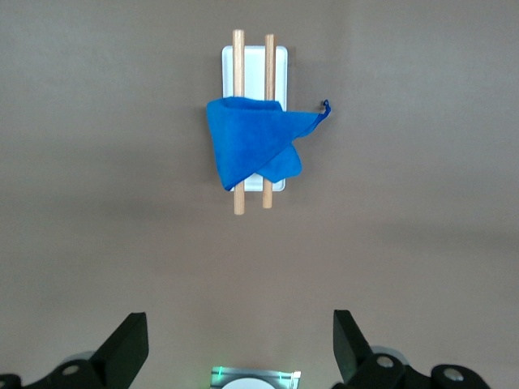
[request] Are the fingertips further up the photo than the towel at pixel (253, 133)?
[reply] No.
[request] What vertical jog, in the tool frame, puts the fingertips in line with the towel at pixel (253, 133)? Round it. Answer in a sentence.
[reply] The up/down move of the end effector in its own frame that lines it up with the towel at pixel (253, 133) is 5 inches up.
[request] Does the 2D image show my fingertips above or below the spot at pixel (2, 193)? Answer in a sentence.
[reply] In the 2D image, the fingertips are below the spot at pixel (2, 193).
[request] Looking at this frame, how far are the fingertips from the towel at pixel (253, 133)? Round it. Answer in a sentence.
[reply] The distance separating the towel from the fingertips is 11 inches.
